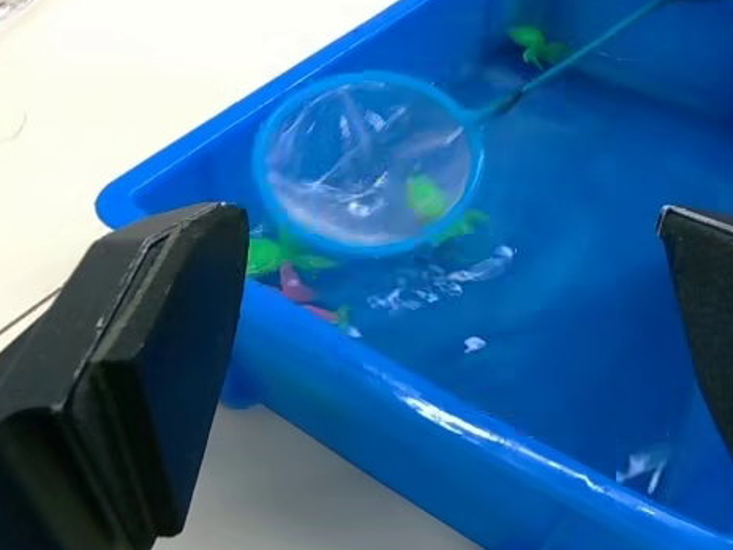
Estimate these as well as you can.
the surface at column 452, row 297 z-depth:
0.23 meters.
the surface at column 304, row 288 distance from lens:
0.22 meters.
the surface at column 345, row 467 range from camera:
0.20 meters.
